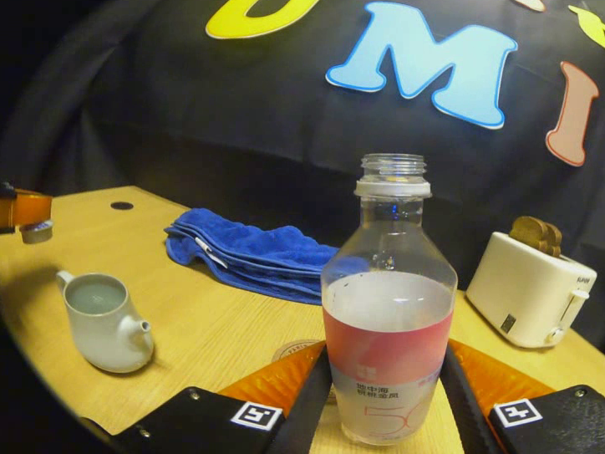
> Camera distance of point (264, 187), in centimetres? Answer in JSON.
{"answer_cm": 55}
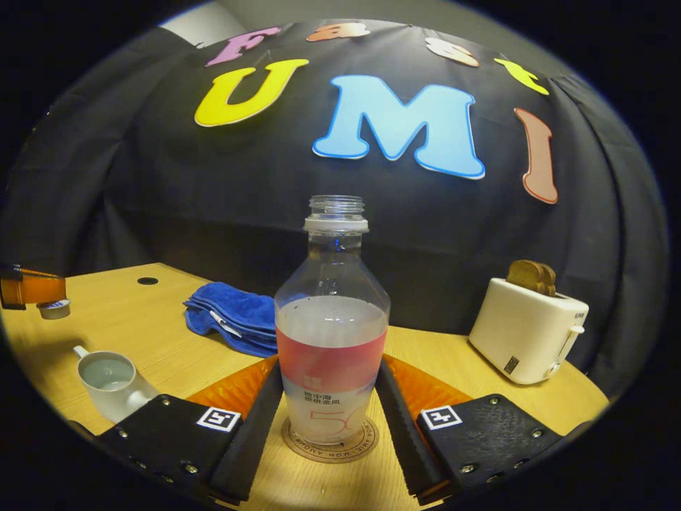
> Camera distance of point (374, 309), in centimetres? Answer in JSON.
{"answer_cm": 10}
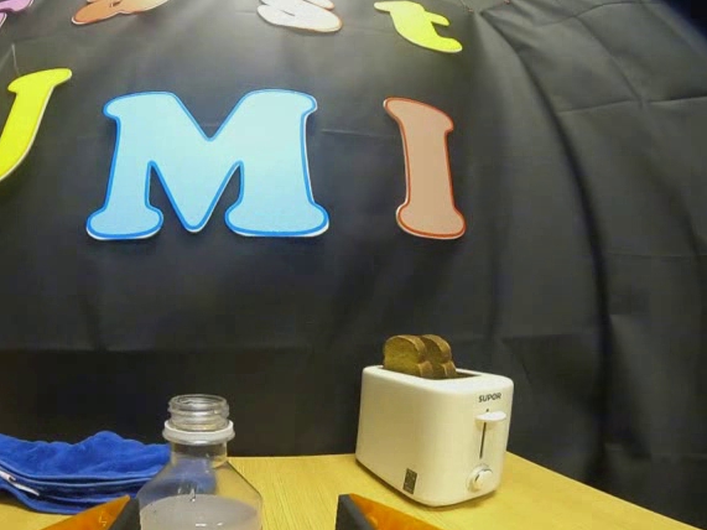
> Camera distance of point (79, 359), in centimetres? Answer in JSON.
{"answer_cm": 46}
